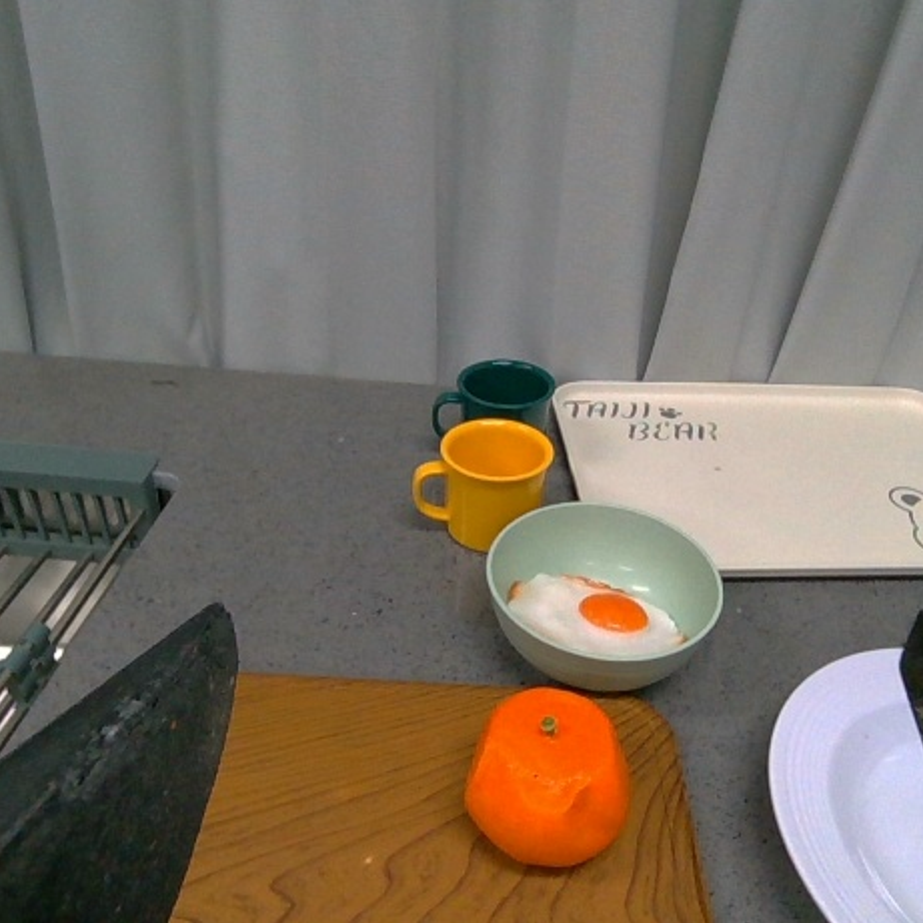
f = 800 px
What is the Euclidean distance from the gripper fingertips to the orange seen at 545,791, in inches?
9.8 inches
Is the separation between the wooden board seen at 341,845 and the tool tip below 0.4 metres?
yep
